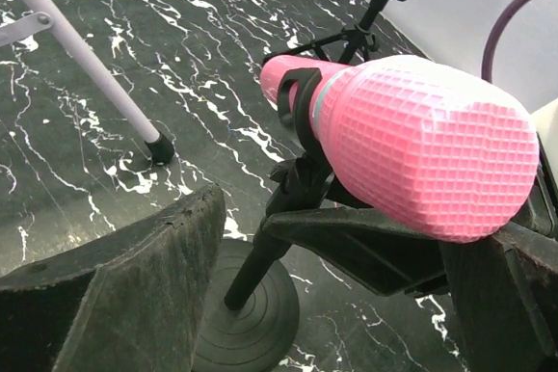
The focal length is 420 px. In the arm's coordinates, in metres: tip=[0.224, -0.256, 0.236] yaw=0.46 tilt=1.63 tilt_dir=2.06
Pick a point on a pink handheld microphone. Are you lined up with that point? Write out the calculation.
Pink handheld microphone: pixel (426, 135)
Where the gripper would land if lowered vertically: (328, 194)
Offset right in the image ≈ -0.006 m (as if seen from straight overhead; perspective puts the point's pixel right of the landing spot)
Offset up in the image ≈ -0.030 m (as if seen from straight overhead; perspective puts the point's pixel above the landing spot)
Image right, in the arm's axes = (cos(yaw), sin(yaw)) = (cos(0.46), sin(0.46)) = (0.896, 0.444)
Image up, in the arm's axes = (-sin(yaw), cos(yaw)) = (-0.444, 0.896)
Move = offset right × image right + offset up × image up = -0.006 × (0.896, 0.444) + (-0.030) × (-0.444, 0.896) = (0.008, -0.030) m
Goal = tip + move = (0.224, -0.256) + (0.008, -0.030) = (0.232, -0.286) m
Distance to move = √(0.008² + (-0.030)²) = 0.031 m
Lined up (within 0.02 m)? 0.031 ≥ 0.02, so no
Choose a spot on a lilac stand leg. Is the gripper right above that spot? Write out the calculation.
Lilac stand leg: pixel (112, 88)
Where the gripper would land if lowered vertically: (328, 194)
Offset right in the image ≈ -0.120 m
Offset up in the image ≈ 0.160 m
Image right, in the arm's axes = (cos(yaw), sin(yaw)) = (cos(0.46), sin(0.46)) = (0.896, 0.444)
Image up, in the arm's axes = (-sin(yaw), cos(yaw)) = (-0.444, 0.896)
Move = offset right × image right + offset up × image up = -0.120 × (0.896, 0.444) + 0.160 × (-0.444, 0.896) = (-0.179, 0.090) m
Goal = tip + move = (0.224, -0.256) + (-0.179, 0.090) = (0.045, -0.166) m
Distance to move = √((-0.179)² + 0.090²) = 0.200 m
Lined up (within 0.02 m)? 0.200 ≥ 0.02, so no
